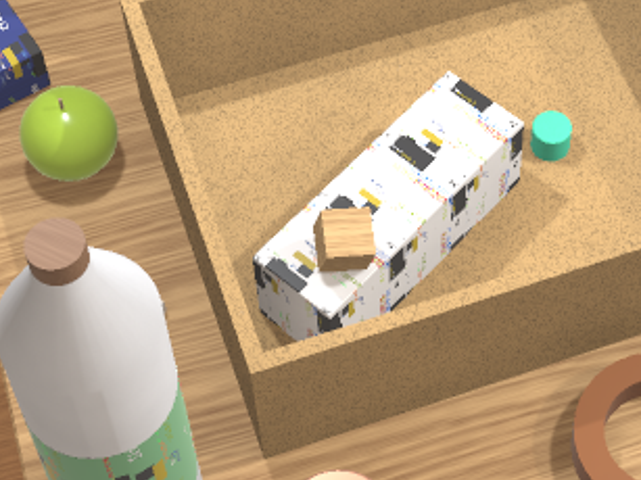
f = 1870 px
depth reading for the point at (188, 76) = 1.34 meters
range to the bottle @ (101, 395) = 0.99 meters
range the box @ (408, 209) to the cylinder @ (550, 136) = 0.14 meters
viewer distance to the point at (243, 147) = 1.33 meters
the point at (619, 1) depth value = 1.39 meters
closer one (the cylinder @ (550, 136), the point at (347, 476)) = The point at (347, 476)
